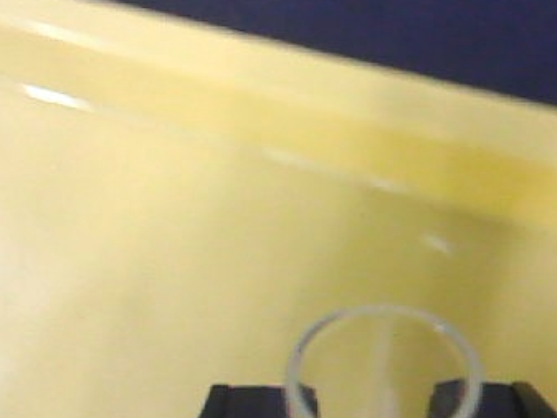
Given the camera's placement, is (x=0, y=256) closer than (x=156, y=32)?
No

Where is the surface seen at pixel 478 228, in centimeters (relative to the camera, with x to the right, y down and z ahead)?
(5.7, 0.6, 22.8)

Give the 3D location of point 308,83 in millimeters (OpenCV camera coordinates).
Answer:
(8, -35, 225)

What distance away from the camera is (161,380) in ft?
0.814

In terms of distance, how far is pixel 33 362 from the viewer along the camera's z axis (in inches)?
10.38

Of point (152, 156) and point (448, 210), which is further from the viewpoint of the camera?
point (152, 156)

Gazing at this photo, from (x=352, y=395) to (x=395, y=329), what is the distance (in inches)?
0.41

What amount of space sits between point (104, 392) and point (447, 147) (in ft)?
0.416

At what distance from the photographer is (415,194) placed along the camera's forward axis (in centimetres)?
23.5

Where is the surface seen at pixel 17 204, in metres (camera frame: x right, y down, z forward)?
(-0.086, -0.001, 0.282)

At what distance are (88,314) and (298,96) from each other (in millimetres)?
98

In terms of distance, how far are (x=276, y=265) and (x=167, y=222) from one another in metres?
0.040

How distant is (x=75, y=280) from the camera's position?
26.7cm

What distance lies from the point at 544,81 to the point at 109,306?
0.149 m

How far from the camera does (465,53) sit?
24.8 centimetres

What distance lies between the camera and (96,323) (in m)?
0.260

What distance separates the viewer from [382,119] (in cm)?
21.6

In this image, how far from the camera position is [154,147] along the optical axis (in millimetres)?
270

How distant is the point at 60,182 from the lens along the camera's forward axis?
0.915 feet

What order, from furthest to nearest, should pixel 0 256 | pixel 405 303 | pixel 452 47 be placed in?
pixel 0 256
pixel 452 47
pixel 405 303

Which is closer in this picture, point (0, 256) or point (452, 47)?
point (452, 47)

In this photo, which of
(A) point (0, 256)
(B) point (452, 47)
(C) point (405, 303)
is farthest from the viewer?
(A) point (0, 256)

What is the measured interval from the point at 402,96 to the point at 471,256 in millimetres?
50
